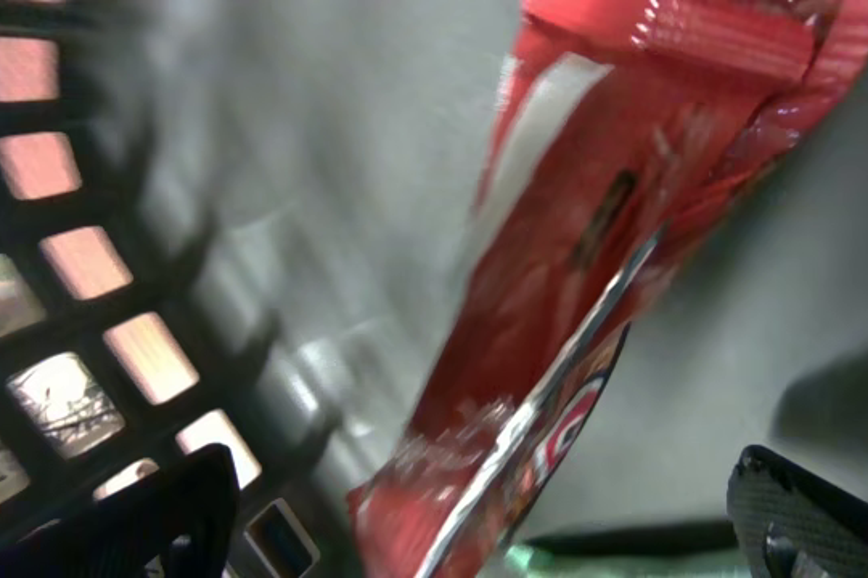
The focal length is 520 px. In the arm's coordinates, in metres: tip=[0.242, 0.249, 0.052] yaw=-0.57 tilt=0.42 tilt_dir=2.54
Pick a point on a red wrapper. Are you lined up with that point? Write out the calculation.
Red wrapper: pixel (661, 90)
Going straight down, the gripper lands at: (476, 474)
Gap right in the picture ≈ 0.022 m
Gap up in the picture ≈ 0.066 m
Picture right, in the arm's axes = (cos(yaw), sin(yaw)) = (cos(-0.57), sin(-0.57)) = (0.842, -0.540)
Picture up, in the arm's axes = (-sin(yaw), cos(yaw)) = (0.540, 0.842)
Move = gap right * picture right + gap up * picture up = 0.022 * (0.842, -0.540) + 0.066 * (0.540, 0.842) = (0.054, 0.044) m
Target = tip + move = (0.242, 0.249) + (0.054, 0.044) = (0.296, 0.293) m
Length of the move = sqrt(0.054^2 + 0.044^2) = 0.070 m
Lined up (within 0.02 m)? 0.070 >= 0.02, so no
